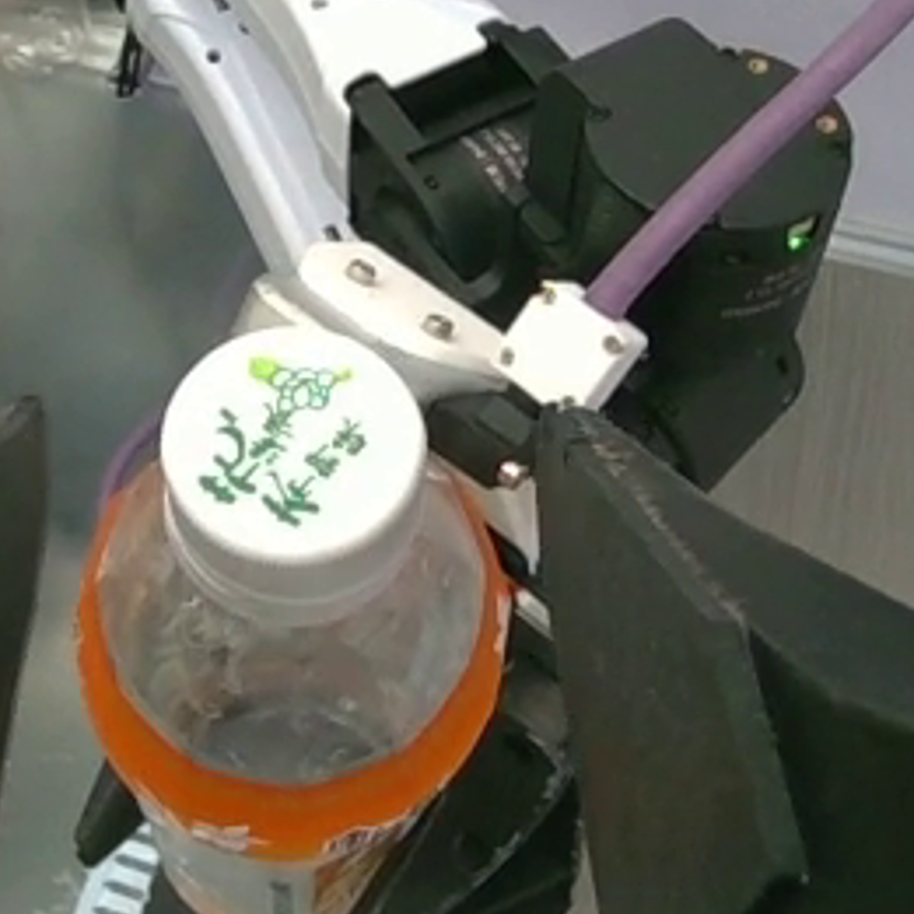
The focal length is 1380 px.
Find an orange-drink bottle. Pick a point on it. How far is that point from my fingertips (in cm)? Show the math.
Where the fingertips would meet: at (284, 430), depth: about 14.9 cm
Orange-drink bottle: at (292, 600), depth: about 14.7 cm
Forward = object depth - fingertip depth = 14.7 - 14.9 = -0.2 cm
Right of the fingertips: about 0.1 cm
Down from the fingertips: about 1.8 cm
Distance = sqrt(forward^2 + right^2 + down^2) = sqrt((-0.2)^2 + 0.1^2 + 1.8^2) = 1.8 cm
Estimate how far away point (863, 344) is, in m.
0.734
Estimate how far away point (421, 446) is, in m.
0.150
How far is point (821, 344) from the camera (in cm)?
73.6
